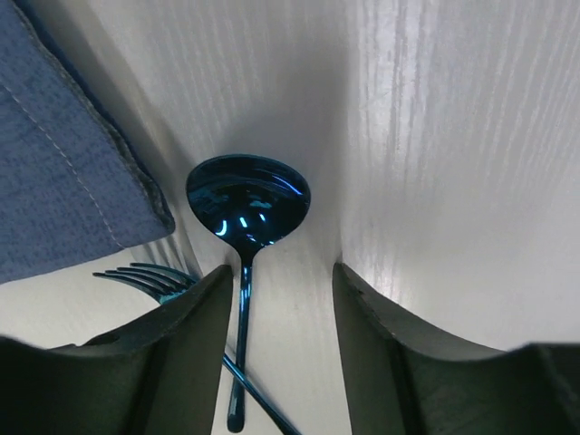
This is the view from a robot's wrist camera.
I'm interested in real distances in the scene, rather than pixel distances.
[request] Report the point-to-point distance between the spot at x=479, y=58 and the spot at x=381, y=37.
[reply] My estimate is 3.0 cm.
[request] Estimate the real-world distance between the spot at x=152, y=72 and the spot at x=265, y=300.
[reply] approx 10.2 cm
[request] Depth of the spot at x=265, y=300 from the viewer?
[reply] It's roughly 15.9 cm from the lens.
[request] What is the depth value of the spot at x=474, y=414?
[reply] The depth is 4.4 cm.
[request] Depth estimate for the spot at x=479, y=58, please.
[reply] It's roughly 10.0 cm from the lens.
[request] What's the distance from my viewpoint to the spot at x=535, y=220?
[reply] About 13.5 cm.
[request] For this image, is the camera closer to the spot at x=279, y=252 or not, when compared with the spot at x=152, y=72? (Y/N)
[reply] N
